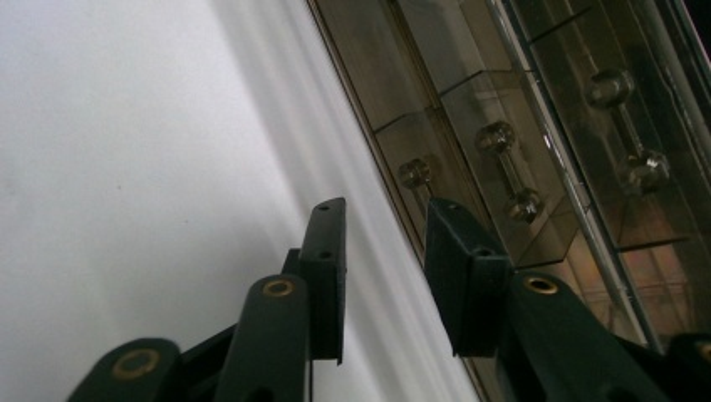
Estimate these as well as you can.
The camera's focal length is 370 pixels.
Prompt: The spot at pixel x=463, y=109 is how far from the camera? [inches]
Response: 5.2

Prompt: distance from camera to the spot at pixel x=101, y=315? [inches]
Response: 3.1

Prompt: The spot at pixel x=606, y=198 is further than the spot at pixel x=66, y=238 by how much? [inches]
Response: 1.3

